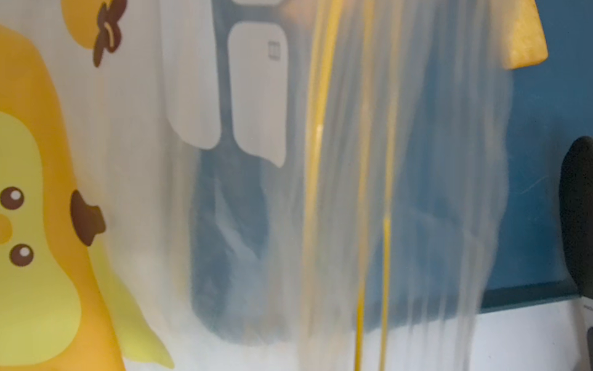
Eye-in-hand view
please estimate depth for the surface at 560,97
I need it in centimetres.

27.8

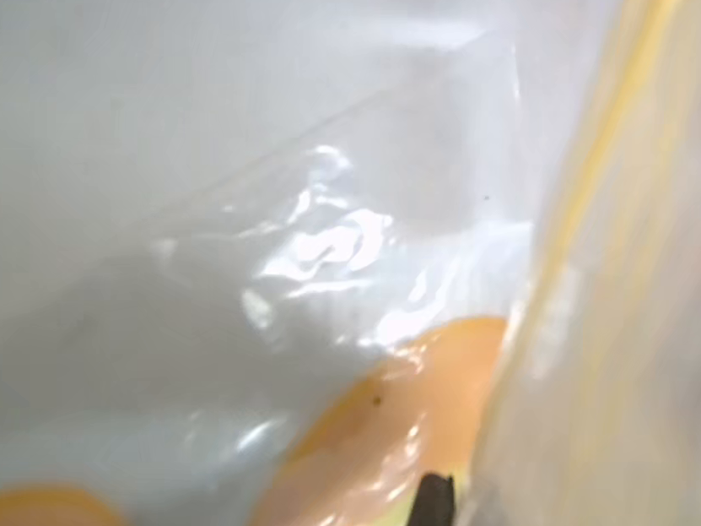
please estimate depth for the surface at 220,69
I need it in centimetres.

7.3

